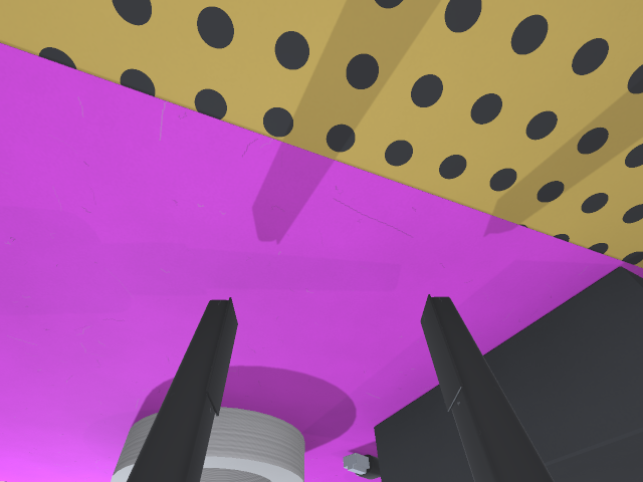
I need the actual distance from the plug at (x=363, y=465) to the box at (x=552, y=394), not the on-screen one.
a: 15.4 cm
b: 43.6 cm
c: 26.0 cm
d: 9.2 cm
a
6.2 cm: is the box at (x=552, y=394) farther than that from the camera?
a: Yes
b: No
a
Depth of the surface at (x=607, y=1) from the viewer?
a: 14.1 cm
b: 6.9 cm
b
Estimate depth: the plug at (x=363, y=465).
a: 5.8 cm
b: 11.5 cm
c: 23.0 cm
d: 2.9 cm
c
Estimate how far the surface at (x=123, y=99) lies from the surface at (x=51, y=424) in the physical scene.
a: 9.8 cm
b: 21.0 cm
b
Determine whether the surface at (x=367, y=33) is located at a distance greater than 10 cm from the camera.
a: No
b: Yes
a
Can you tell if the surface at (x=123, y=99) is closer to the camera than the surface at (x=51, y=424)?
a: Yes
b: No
a
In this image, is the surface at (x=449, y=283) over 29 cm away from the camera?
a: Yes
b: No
b
